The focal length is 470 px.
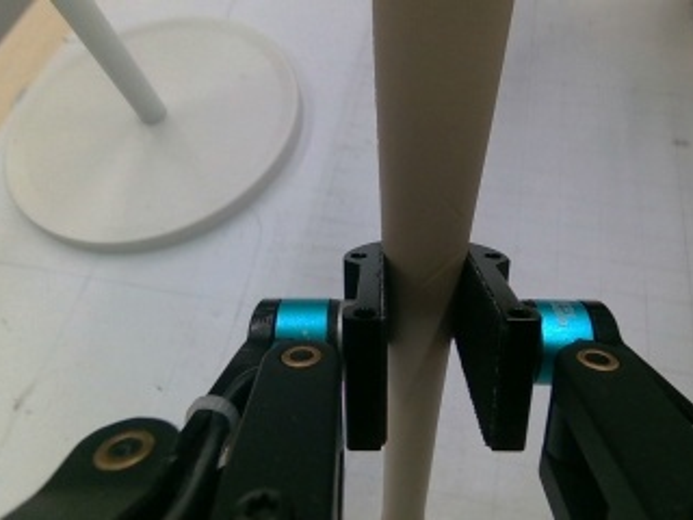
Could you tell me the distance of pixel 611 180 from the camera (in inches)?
11.15

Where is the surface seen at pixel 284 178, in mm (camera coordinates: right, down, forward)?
(-40, -54, 314)

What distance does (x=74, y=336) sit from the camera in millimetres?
280

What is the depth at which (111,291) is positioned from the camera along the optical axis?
29.1 centimetres

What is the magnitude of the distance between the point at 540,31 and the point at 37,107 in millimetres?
379

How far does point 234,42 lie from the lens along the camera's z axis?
36.4cm

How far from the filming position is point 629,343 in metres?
0.24

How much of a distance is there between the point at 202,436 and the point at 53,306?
279 mm

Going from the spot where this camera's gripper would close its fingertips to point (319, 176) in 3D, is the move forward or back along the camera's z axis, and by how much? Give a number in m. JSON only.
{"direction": "forward", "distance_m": 0.198}

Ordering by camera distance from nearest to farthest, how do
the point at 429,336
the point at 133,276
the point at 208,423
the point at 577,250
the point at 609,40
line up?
the point at 208,423, the point at 429,336, the point at 577,250, the point at 133,276, the point at 609,40

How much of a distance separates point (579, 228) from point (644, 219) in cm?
4.0

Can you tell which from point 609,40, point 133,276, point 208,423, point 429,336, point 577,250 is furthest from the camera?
point 609,40

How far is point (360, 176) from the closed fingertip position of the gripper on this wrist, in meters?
0.20

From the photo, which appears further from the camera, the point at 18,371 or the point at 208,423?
the point at 18,371

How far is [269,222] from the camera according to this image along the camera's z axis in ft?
0.98

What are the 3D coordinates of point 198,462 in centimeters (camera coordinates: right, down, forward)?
(-1.8, 2.4, 5.7)

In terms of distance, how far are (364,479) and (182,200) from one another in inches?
7.71

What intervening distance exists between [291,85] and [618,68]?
236 mm

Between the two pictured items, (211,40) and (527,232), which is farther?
(211,40)

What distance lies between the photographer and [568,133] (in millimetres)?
304

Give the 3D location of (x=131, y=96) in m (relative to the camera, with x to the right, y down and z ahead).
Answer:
(-0.140, -0.107, 0.315)

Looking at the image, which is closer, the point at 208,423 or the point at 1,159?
the point at 208,423

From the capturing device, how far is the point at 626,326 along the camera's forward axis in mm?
241

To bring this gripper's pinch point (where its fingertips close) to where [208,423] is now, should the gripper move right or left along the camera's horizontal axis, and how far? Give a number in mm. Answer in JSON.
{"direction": "left", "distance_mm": 35}

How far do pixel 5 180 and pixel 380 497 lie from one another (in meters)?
0.31

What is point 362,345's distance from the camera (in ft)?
0.24

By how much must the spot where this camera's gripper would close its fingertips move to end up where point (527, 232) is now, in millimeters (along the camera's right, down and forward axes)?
(91, -24, 161)
